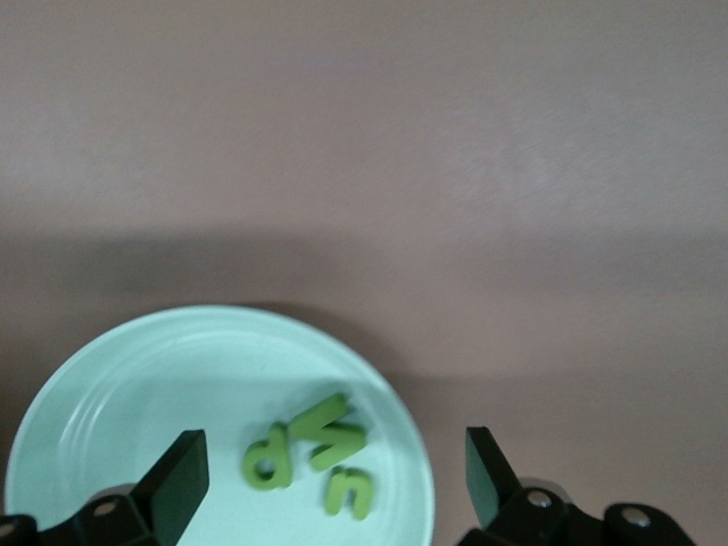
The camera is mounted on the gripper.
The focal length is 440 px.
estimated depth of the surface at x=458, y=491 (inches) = 9.3
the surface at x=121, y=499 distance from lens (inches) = 4.2
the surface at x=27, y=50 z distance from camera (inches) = 7.9
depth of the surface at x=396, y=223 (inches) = 8.5
